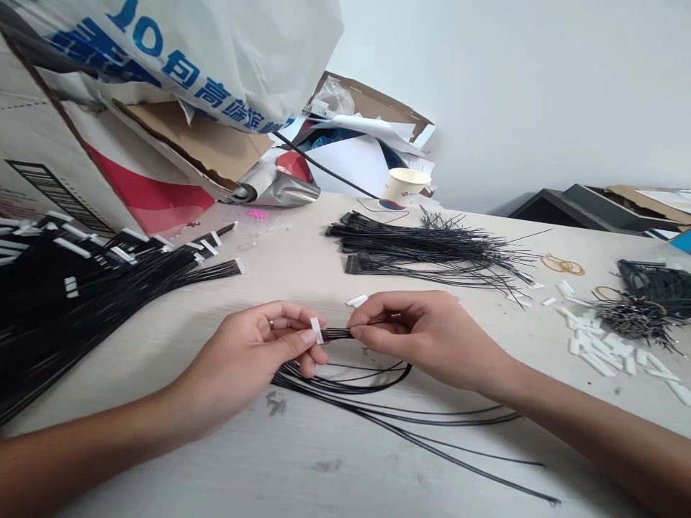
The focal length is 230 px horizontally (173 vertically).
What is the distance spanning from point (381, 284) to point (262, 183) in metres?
0.287

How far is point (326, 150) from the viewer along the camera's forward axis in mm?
601

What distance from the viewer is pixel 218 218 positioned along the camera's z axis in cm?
33.0

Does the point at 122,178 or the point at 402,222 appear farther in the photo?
the point at 402,222

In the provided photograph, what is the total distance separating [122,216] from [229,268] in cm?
12.9

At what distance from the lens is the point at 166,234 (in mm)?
268

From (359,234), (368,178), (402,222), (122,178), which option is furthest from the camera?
(368,178)

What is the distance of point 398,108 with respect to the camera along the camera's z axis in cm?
84.5

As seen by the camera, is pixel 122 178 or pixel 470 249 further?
pixel 470 249

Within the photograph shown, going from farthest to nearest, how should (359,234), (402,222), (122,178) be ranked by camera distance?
1. (402,222)
2. (359,234)
3. (122,178)

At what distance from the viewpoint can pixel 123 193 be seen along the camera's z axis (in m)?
0.193

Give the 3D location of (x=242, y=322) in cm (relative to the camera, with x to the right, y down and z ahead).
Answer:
(-7.6, 6.2, 16.0)

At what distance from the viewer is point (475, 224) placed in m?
0.470

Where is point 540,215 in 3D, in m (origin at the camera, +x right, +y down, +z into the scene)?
(0.815, -0.242, 1.136)

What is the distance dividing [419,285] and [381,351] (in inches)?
6.89

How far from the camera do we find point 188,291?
0.758ft

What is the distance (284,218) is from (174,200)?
0.154 m

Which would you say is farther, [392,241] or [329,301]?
[392,241]

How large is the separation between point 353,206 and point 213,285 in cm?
30.9

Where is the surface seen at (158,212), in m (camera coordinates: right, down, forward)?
(-0.214, -0.071, 0.238)

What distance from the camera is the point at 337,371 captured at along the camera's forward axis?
0.207 meters

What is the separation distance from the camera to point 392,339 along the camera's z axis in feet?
0.538

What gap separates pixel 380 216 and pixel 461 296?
0.726ft
